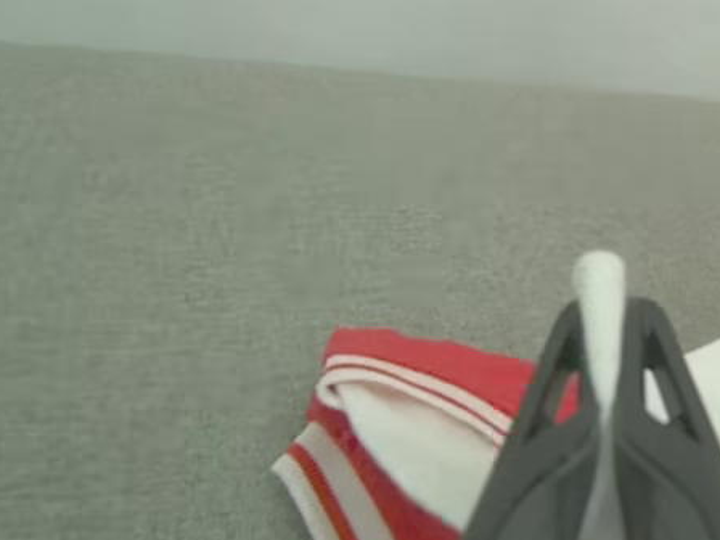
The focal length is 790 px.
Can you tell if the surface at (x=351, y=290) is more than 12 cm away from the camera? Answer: Yes.
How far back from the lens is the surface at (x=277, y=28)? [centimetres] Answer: 50.5 cm, roughly.
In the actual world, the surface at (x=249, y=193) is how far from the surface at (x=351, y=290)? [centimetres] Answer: The distance is about 5.6 cm.
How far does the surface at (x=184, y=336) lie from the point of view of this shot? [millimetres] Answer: Maybe 219 mm.
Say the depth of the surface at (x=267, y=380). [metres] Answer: That's 0.209 m.
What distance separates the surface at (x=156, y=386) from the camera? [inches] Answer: The surface at (x=156, y=386) sits about 8.1 in away.
